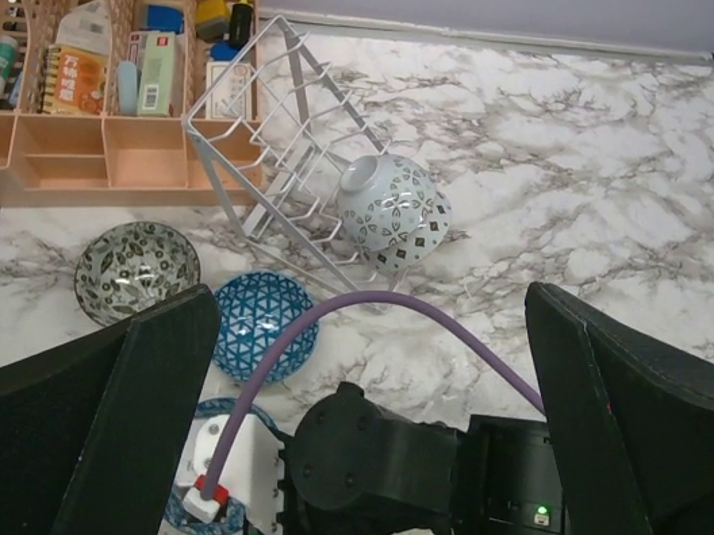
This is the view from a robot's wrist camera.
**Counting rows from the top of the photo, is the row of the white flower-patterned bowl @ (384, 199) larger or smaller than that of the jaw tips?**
Smaller

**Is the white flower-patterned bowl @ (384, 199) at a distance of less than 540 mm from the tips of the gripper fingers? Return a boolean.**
True

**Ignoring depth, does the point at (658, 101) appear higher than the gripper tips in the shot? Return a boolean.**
True

